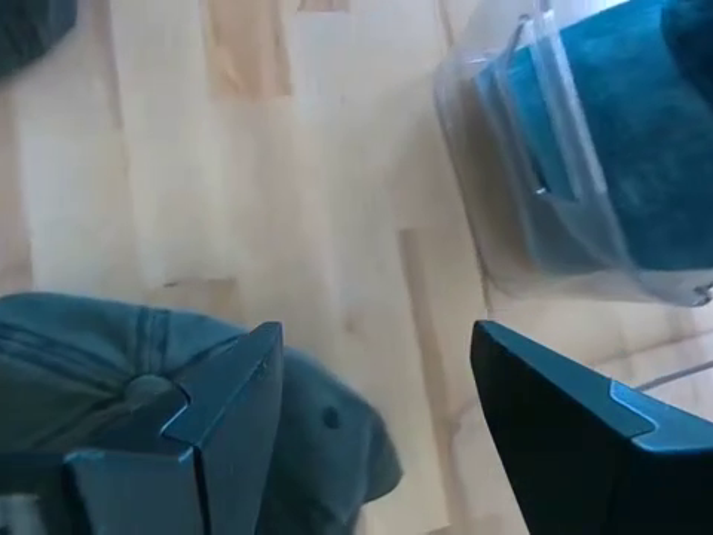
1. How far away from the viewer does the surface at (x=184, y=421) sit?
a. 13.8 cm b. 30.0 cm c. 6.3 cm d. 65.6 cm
c. 6.3 cm
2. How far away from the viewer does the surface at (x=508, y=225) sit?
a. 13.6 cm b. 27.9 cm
b. 27.9 cm
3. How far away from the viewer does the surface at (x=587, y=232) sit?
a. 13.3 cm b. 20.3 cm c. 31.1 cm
b. 20.3 cm
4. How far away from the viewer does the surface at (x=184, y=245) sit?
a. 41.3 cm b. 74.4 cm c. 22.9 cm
c. 22.9 cm
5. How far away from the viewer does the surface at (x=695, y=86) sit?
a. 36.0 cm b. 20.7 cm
b. 20.7 cm
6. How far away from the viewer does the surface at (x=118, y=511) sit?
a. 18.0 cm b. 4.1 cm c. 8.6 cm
b. 4.1 cm
